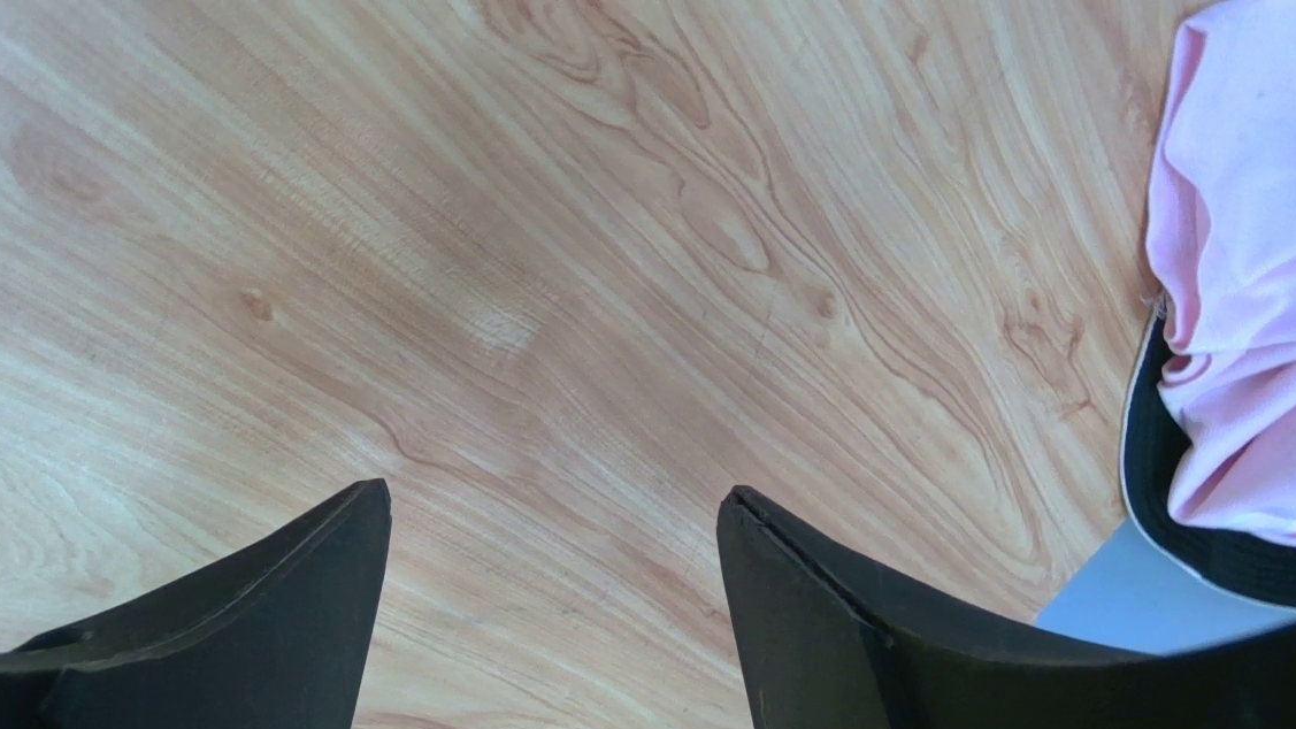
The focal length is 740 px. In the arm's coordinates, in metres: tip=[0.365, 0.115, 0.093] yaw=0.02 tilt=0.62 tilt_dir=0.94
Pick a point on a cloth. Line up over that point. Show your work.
Cloth: at (1225, 168)
Spot straight below the gripper: (449, 376)
Gap right in the picture ≈ 0.310 m
Gap up in the picture ≈ 0.046 m
Picture right, in the arm's axes = (cos(yaw), sin(yaw)) = (cos(0.02), sin(0.02)) = (1.000, 0.020)
Picture up, in the arm's axes = (-sin(yaw), cos(yaw)) = (-0.020, 1.000)
Move = gap right × picture right + gap up × picture up = 0.310 × (1.000, 0.020) + 0.046 × (-0.020, 1.000) = (0.309, 0.052) m
Target = tip + move = (0.365, 0.115) + (0.309, 0.052) = (0.674, 0.167) m
Distance to move = √(0.309² + 0.052²) = 0.313 m
Already lined up (within 0.02 m)? 0.313 ≥ 0.02, so no
